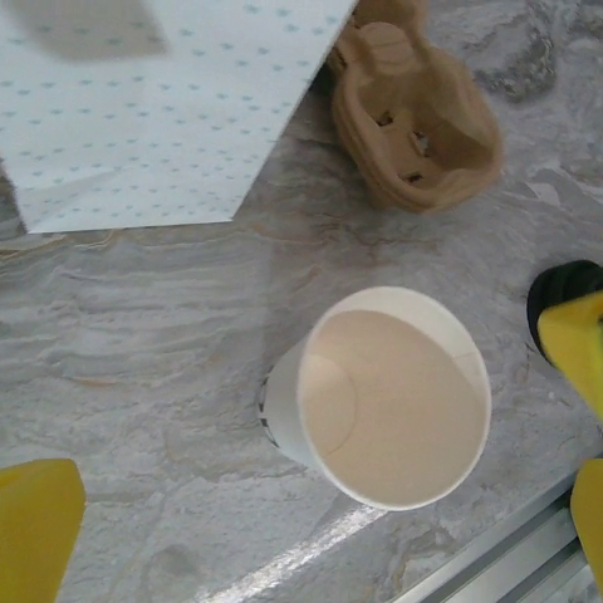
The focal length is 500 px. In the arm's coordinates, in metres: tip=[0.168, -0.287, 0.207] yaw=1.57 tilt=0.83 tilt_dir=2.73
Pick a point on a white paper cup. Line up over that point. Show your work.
White paper cup: at (377, 401)
Where the gripper would land: (185, 464)
Error right in the picture ≈ 0.102 m
Error up in the picture ≈ 0.034 m
Picture right, in the arm's axes = (cos(yaw), sin(yaw)) = (cos(1.57), sin(1.57)) = (0.001, 1.000)
Picture up, in the arm's axes = (-sin(yaw), cos(yaw)) = (-1.000, 0.001)
Move = error right · picture right + error up · picture up = 0.102 · (0.001, 1.000) + 0.034 · (-1.000, 0.001) = (-0.034, 0.102) m
Goal = tip + move = (0.168, -0.287) + (-0.034, 0.102) = (0.134, -0.185) m
Length of the move = √((-0.034)² + 0.102²) = 0.108 m
Already lined up (within 0.02 m)? 0.108 ≥ 0.02, so no
